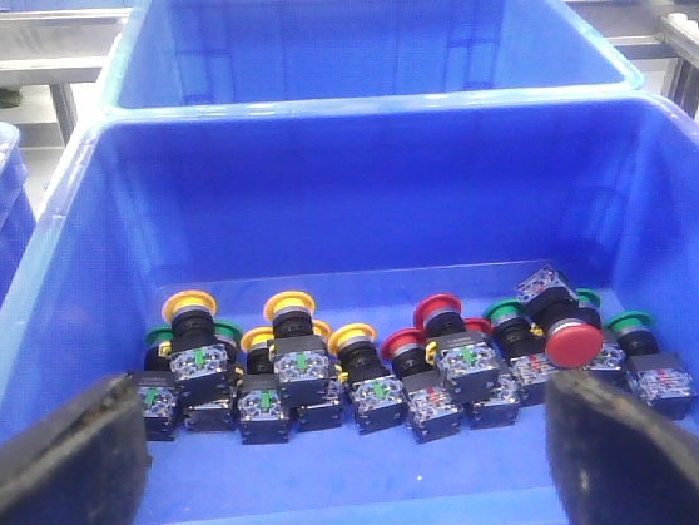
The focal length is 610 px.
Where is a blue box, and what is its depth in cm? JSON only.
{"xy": [212, 55], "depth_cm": 73.1}
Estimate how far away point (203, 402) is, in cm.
41.4
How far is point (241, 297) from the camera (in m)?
0.53
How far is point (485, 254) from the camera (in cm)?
55.3
